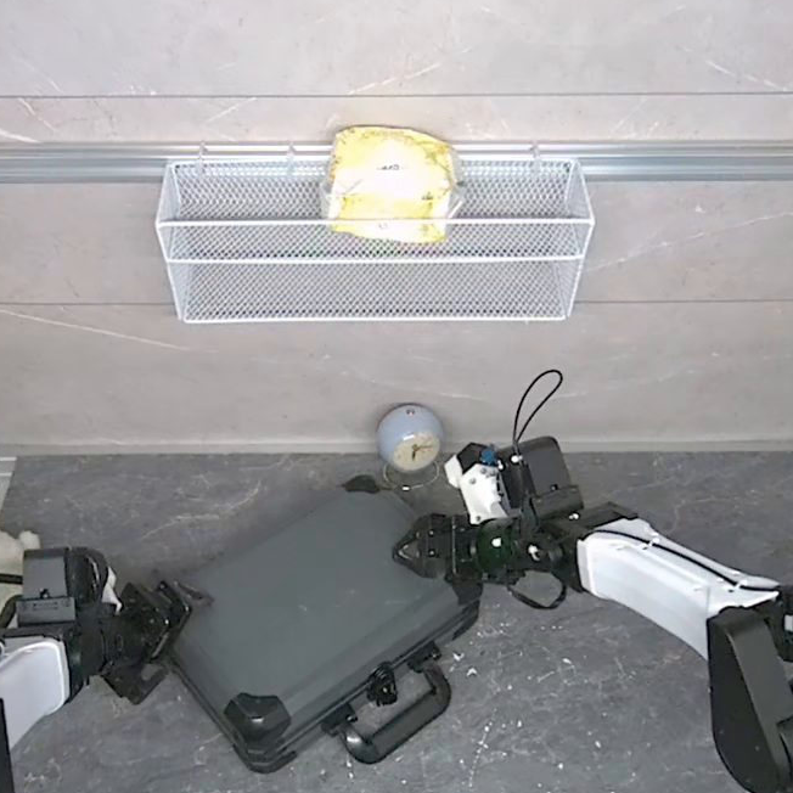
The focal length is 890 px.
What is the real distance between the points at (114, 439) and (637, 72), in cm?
80.0
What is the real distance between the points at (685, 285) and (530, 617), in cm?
44.2
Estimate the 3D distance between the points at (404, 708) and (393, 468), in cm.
34.9
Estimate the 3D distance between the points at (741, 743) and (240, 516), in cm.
72.1
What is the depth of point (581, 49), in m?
0.864
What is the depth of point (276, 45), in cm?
86.3
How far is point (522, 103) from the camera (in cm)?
90.5
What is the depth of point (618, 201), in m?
0.991
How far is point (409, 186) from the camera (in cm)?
87.4
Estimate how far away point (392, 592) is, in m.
0.965
